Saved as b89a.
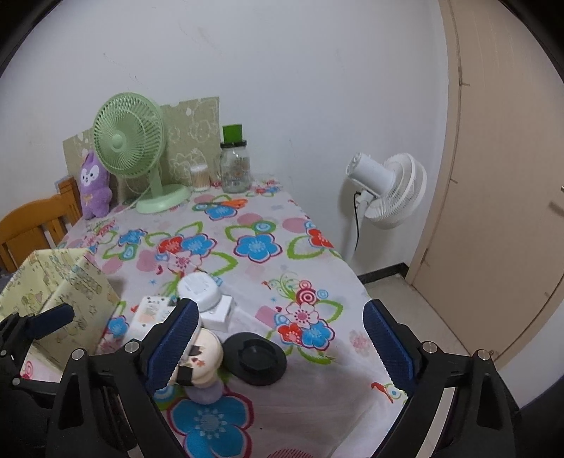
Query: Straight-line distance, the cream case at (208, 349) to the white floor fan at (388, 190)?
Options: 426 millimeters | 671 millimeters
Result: 671 millimeters
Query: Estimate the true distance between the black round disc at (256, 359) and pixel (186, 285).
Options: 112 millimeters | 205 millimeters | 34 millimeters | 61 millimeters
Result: 112 millimeters
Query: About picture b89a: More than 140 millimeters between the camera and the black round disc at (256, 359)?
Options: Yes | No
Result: Yes
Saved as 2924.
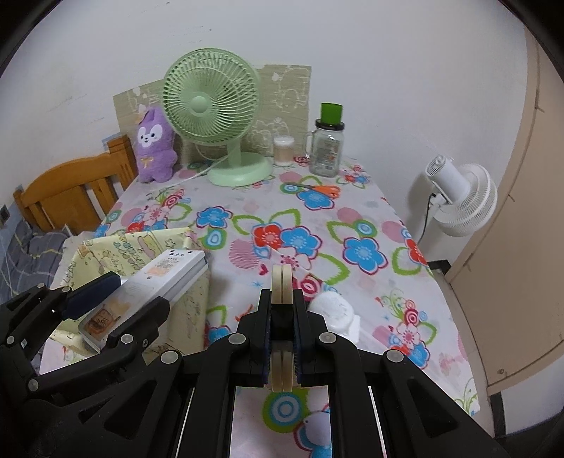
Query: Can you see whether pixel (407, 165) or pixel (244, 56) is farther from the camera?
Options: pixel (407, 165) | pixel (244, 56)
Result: pixel (407, 165)
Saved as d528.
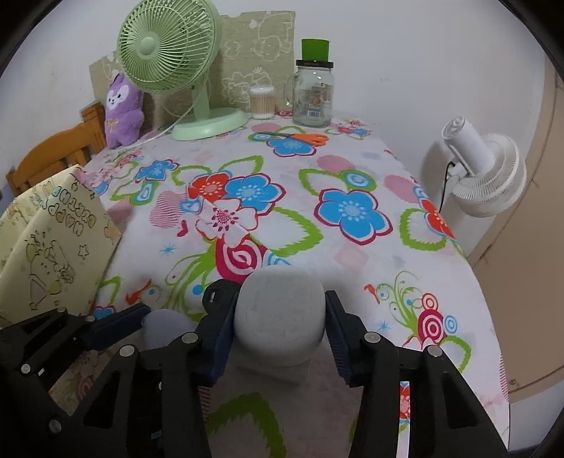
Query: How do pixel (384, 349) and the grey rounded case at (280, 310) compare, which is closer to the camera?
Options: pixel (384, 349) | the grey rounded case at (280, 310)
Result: pixel (384, 349)
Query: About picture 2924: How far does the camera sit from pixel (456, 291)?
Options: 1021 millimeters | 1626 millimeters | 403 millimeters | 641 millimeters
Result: 1021 millimeters
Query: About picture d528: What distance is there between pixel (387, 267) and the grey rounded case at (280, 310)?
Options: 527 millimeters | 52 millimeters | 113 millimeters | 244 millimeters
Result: 113 millimeters
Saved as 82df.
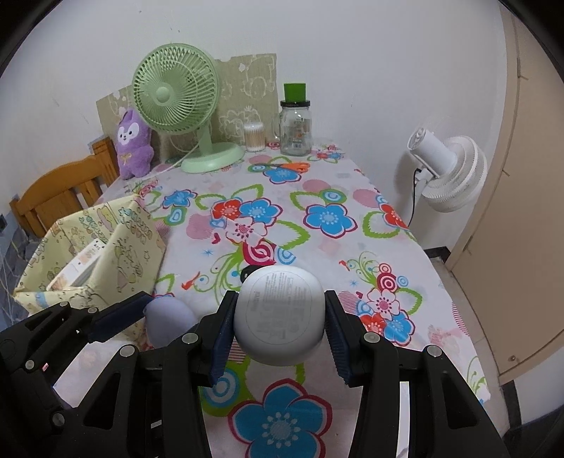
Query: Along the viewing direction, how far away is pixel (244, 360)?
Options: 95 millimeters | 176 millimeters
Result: 176 millimeters
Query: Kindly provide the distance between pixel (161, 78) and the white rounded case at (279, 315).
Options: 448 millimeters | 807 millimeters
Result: 448 millimeters
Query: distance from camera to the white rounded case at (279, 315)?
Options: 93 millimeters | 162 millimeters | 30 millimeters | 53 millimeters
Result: 93 millimeters
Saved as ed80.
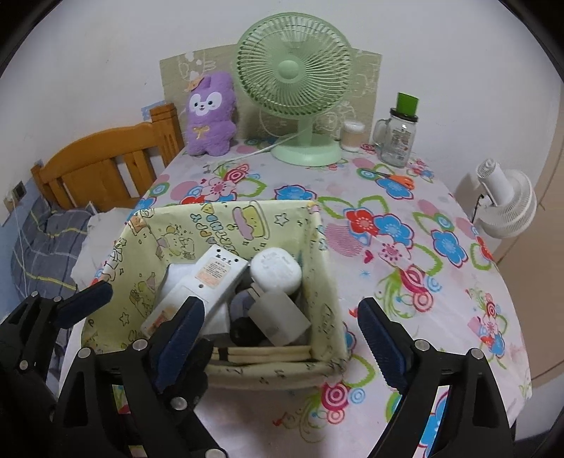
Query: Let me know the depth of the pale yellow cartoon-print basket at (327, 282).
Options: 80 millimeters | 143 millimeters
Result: 143 millimeters
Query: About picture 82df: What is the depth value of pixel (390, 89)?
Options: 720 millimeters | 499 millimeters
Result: 499 millimeters
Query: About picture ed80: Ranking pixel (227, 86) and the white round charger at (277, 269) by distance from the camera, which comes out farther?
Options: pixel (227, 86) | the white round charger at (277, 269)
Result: pixel (227, 86)
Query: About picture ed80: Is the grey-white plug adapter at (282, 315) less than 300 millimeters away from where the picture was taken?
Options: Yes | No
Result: Yes
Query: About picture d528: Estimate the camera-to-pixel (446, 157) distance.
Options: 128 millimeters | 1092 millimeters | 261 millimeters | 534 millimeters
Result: 534 millimeters
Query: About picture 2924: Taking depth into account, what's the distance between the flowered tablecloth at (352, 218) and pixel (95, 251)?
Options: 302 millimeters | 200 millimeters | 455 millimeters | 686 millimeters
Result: 455 millimeters
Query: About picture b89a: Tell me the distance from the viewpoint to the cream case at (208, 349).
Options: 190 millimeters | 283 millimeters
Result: 190 millimeters
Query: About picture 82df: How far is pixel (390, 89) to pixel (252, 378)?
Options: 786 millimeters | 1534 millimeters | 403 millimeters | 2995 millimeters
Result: 786 millimeters
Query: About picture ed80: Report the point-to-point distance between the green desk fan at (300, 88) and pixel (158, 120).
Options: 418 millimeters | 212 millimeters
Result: 418 millimeters
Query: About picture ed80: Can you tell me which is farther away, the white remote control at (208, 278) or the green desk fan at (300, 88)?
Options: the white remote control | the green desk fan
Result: the green desk fan
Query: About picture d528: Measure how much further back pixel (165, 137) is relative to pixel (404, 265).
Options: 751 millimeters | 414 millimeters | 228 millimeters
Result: 228 millimeters
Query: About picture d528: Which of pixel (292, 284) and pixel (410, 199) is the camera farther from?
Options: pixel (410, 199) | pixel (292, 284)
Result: pixel (410, 199)
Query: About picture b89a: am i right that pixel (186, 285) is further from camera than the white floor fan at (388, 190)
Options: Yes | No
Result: No
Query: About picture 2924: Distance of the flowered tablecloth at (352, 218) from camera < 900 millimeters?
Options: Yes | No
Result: Yes
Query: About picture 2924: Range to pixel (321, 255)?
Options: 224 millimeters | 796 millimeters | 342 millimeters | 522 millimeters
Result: 342 millimeters
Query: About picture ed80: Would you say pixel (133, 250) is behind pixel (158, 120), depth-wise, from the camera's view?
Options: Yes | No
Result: No
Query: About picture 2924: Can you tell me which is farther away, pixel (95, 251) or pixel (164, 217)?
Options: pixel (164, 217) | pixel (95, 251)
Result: pixel (164, 217)
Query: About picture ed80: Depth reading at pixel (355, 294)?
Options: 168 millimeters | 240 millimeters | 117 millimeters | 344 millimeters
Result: 240 millimeters
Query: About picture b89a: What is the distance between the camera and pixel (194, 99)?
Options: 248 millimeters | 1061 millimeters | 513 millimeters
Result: 513 millimeters
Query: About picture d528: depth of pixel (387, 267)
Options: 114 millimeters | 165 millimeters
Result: 165 millimeters
